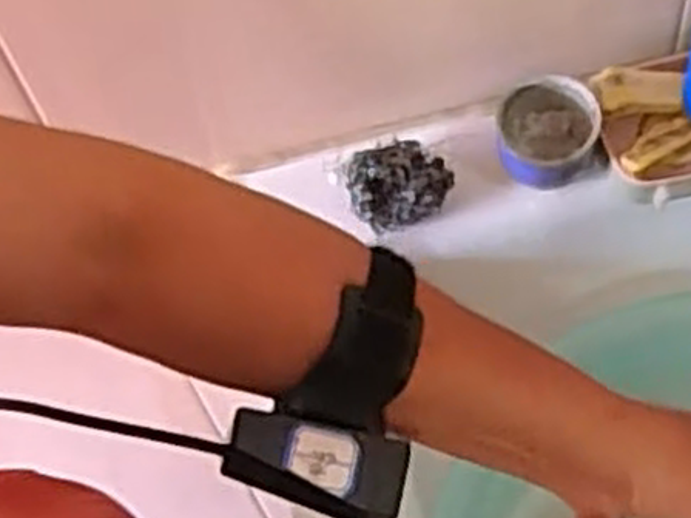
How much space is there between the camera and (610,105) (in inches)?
27.84

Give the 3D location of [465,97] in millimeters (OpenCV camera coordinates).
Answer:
(80, -106, 749)

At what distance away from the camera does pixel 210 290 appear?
435 millimetres

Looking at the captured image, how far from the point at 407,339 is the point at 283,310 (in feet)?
0.168

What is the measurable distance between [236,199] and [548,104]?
0.342m

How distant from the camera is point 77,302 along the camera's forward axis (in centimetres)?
42.6

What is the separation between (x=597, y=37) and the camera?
719 millimetres

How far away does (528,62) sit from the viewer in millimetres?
732

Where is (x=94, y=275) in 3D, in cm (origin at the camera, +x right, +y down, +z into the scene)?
(-8.9, 0.5, 41.7)

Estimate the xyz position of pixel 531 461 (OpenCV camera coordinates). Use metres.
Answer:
(0.078, 0.084, 0.481)

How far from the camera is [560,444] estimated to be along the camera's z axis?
46.9cm

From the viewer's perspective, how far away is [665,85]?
0.719 m

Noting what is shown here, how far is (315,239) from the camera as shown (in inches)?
17.75

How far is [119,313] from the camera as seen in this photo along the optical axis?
437 mm
